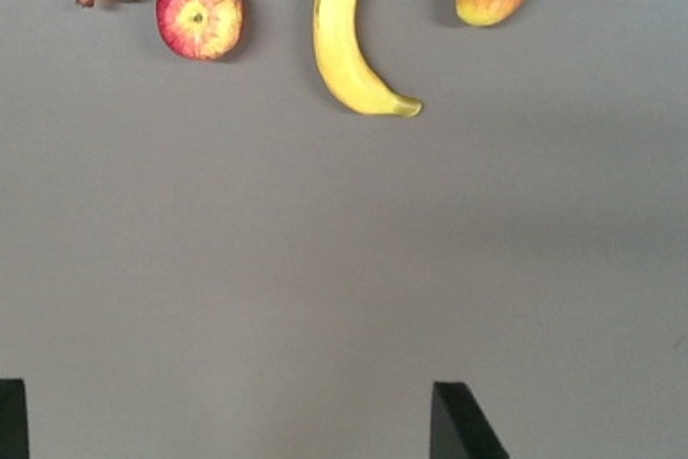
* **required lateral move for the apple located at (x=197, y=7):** Left.
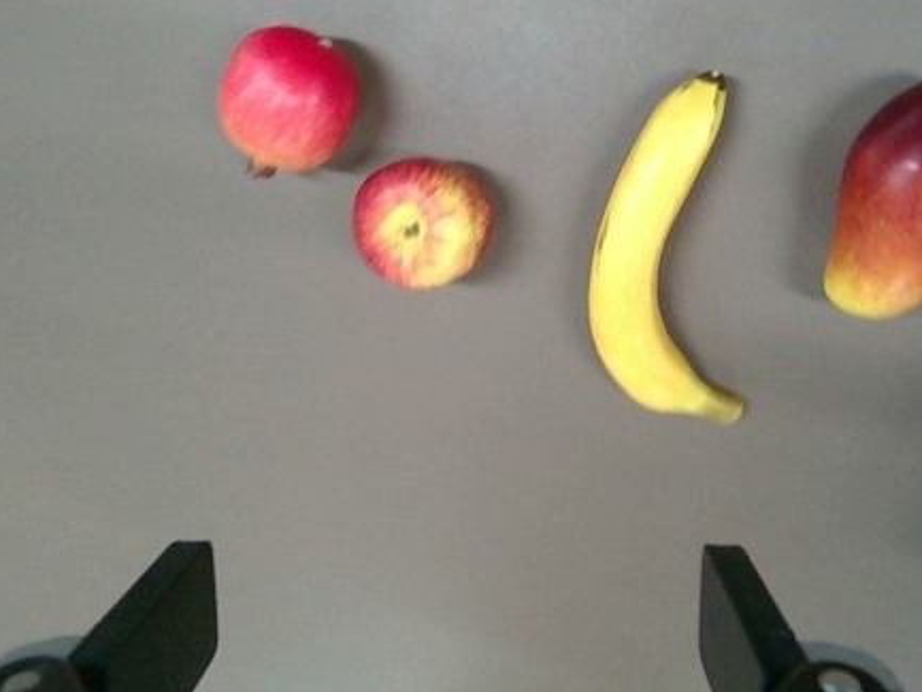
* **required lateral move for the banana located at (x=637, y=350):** Right.
